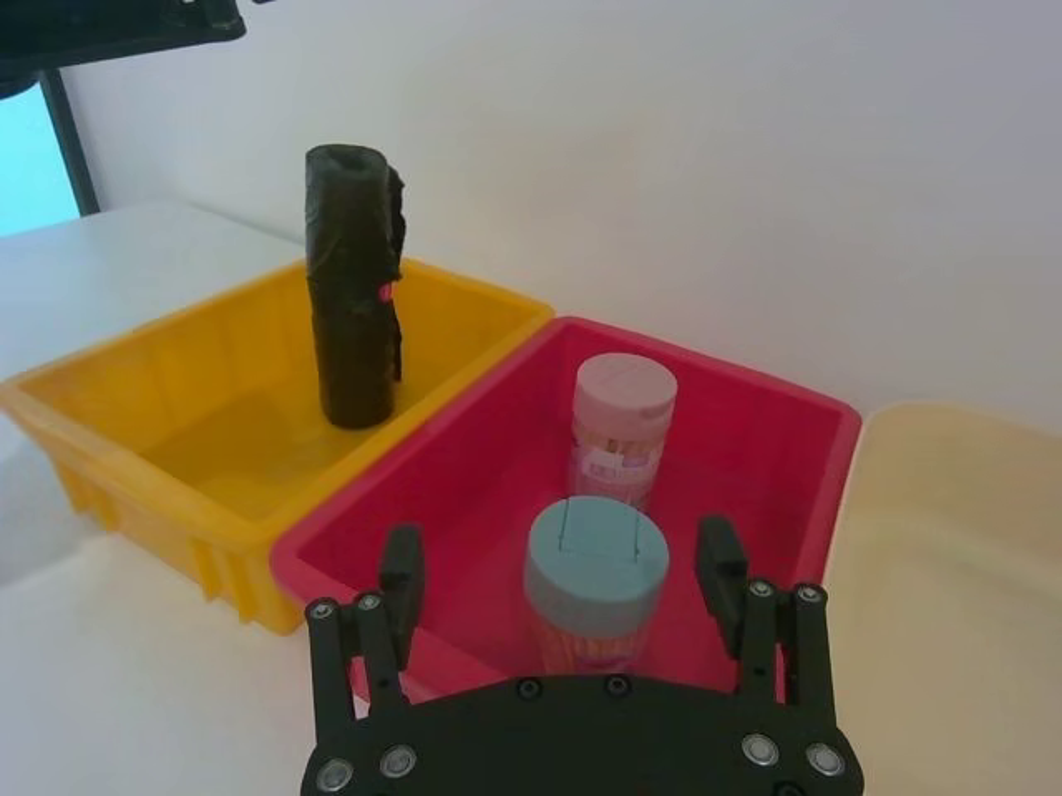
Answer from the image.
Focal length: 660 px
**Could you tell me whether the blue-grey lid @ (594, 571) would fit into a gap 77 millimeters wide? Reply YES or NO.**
YES

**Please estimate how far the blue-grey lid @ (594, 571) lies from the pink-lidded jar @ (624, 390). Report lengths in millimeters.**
Just about 117 millimeters.

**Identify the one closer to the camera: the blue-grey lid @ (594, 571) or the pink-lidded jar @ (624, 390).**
The blue-grey lid is the nearer one.

